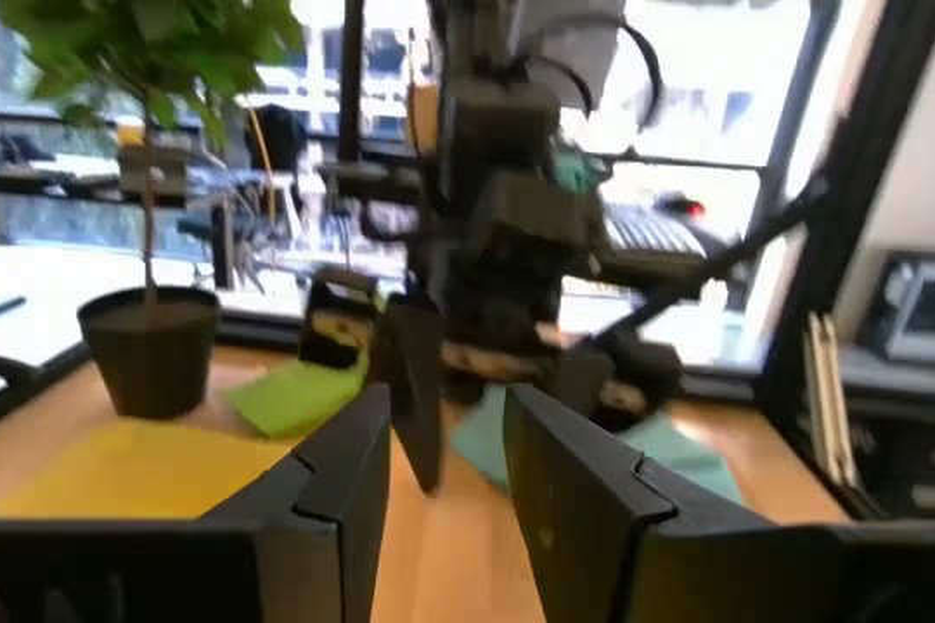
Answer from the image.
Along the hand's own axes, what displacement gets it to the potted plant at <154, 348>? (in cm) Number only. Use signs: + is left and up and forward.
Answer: 21.2, -12.6, 32.4
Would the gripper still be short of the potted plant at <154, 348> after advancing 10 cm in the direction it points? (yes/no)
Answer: Yes.
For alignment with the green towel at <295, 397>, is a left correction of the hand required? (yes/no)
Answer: Yes.
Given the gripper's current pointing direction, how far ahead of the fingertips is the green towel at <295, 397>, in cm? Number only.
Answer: 35.0
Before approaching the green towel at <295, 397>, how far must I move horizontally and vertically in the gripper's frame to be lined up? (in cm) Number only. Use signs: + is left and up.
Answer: 10.5, -18.4
